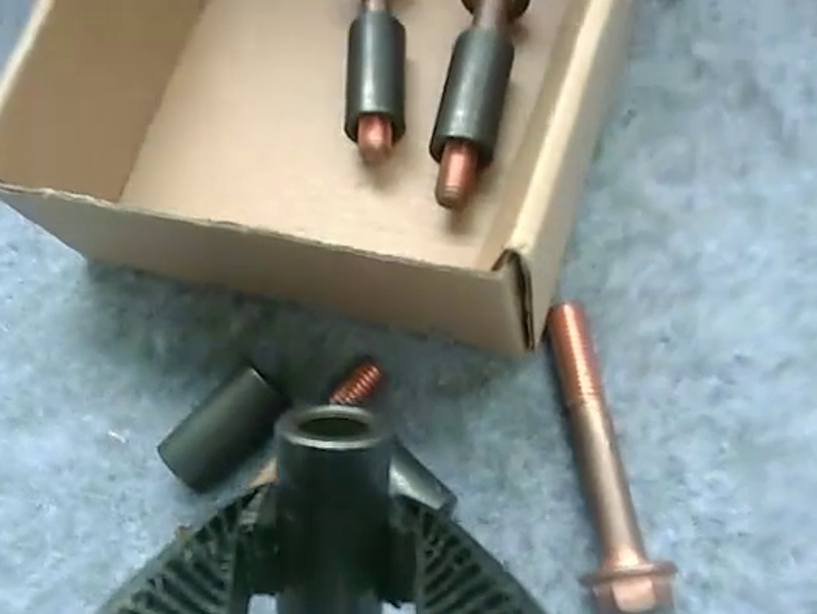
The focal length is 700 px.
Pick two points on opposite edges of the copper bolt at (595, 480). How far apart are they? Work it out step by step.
Physical size ≈ 6.2 cm
Edge pixels: (554, 365), (642, 611)
Size in pixels = √((642 - 554)² + (611 - 365)²) = 261 px
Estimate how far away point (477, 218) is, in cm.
19.6
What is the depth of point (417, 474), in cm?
16.8
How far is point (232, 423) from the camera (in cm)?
18.5
